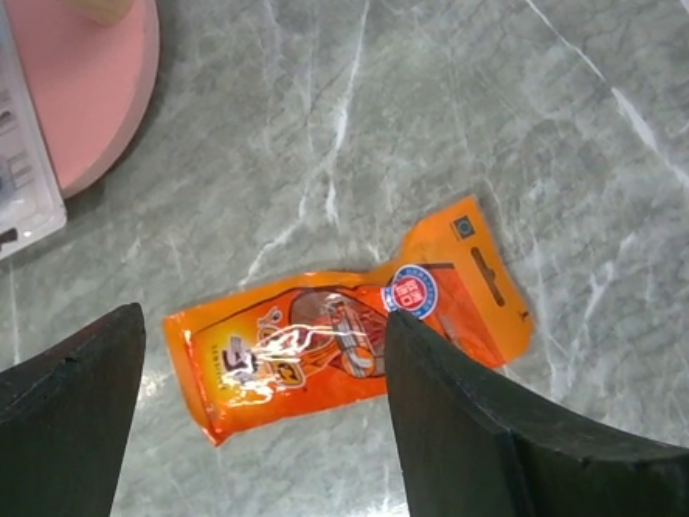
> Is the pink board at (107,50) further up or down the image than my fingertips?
up
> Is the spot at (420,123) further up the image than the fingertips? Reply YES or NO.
YES
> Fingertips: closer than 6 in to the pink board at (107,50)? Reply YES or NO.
NO
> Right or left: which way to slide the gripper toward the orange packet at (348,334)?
right
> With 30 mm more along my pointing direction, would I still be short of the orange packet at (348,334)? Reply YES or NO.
YES
